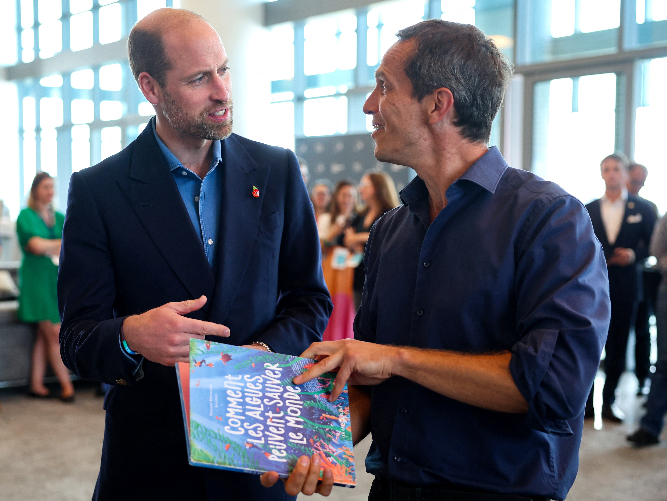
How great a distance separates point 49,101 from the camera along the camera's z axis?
13.9m

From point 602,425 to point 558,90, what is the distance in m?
4.02

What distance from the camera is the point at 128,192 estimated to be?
149 cm

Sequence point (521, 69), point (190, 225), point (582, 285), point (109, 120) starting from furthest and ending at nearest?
point (109, 120)
point (521, 69)
point (190, 225)
point (582, 285)

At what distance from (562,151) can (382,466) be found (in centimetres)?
639

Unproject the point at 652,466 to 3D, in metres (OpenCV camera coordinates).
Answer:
(1.91, 1.29, 3.69)

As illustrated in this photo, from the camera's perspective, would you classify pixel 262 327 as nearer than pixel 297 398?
No

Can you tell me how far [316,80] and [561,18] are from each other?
13.0ft

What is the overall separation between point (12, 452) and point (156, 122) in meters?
3.28

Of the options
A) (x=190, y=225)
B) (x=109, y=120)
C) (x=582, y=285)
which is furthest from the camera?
(x=109, y=120)

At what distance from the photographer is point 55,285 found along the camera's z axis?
510cm

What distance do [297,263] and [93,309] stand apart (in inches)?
20.3

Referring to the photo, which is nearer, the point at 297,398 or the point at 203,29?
the point at 297,398

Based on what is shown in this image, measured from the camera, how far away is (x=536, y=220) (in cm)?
116

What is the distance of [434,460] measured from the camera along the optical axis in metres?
1.23

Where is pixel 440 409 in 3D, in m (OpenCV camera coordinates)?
(0.22, 0.32, 1.25)

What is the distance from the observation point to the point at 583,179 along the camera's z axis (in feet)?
22.6

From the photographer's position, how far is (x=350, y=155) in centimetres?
870

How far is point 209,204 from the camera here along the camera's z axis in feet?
5.12

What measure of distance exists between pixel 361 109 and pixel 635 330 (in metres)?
5.56

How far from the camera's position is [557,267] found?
3.62 feet

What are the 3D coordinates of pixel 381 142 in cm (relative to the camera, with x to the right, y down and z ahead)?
(11, -24, 137)

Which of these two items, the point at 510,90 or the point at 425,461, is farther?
the point at 510,90
